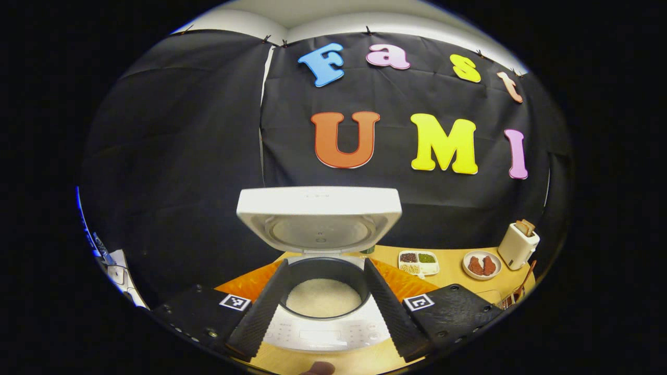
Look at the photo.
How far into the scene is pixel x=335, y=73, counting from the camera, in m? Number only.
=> 0.618
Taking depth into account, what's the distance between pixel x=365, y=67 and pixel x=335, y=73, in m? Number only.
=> 0.149
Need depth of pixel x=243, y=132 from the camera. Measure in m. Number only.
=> 0.638
